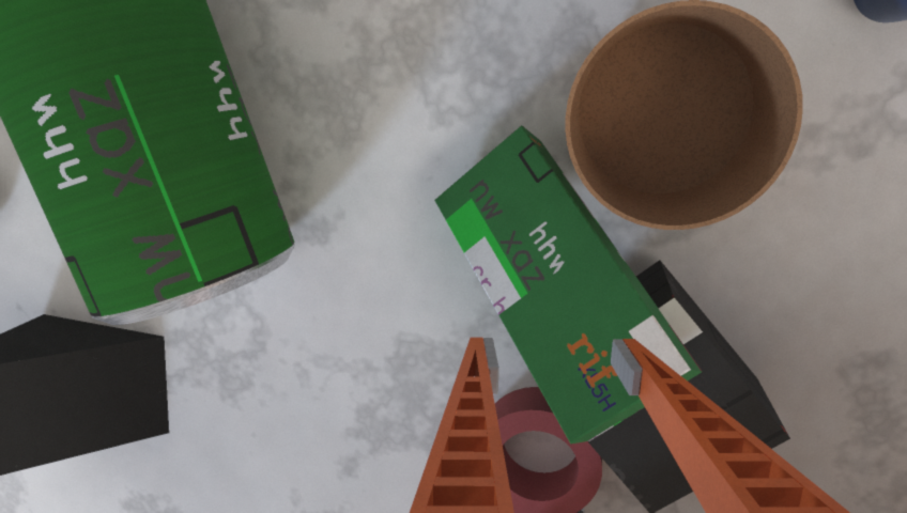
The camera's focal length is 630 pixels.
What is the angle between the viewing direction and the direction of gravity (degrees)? Approx. 20 deg
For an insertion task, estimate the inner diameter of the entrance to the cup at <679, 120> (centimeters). Approx. 6.1 cm
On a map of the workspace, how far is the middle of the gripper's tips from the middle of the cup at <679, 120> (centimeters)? Approx. 6.1 cm
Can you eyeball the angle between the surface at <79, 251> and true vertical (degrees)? Approx. 74 deg
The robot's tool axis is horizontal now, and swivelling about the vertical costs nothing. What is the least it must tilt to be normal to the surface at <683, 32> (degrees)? Approx. 90 deg
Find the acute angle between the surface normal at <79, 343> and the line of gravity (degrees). Approx. 90 deg
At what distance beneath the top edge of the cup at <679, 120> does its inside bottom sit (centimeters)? Approx. 4.0 cm
